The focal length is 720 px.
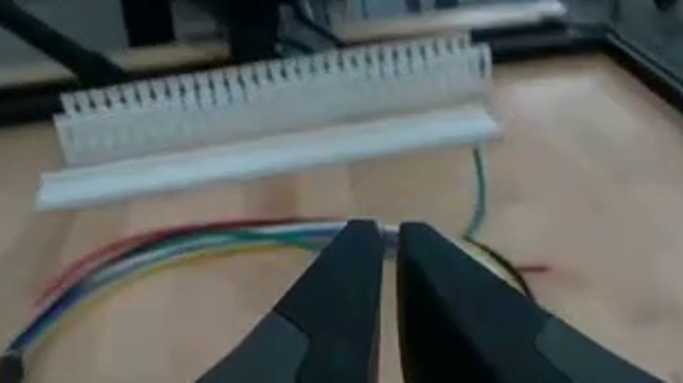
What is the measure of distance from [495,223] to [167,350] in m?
0.238

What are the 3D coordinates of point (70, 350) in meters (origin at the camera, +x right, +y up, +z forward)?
(-0.164, -0.095, 0.438)

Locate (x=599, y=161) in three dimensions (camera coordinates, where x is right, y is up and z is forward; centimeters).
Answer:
(20.4, 2.5, 57.9)

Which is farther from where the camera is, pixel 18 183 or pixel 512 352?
pixel 18 183

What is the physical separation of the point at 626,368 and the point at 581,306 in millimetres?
400

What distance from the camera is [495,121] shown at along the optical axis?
0.648 metres

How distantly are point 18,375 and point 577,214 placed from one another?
0.378 meters

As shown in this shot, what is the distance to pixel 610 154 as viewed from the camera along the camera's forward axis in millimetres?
588

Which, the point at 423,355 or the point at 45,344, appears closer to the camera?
the point at 423,355

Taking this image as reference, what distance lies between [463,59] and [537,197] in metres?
0.172

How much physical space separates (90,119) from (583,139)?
0.438 m

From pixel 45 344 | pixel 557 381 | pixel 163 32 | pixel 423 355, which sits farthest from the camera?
pixel 163 32

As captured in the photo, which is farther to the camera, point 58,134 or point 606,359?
point 58,134

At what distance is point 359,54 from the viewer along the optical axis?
66.4 centimetres

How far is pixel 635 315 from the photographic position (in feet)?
1.429

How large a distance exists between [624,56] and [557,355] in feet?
2.373

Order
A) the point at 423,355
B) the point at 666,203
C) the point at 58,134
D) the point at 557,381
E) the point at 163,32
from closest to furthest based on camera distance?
1. the point at 557,381
2. the point at 423,355
3. the point at 666,203
4. the point at 58,134
5. the point at 163,32

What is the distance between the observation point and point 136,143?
2.165 ft

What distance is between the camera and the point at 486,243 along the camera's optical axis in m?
0.500

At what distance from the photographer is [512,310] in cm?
7.7

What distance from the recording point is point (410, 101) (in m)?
0.663

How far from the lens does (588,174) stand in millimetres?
564

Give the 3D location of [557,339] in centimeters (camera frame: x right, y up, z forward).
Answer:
(2.1, -1.4, 7.1)
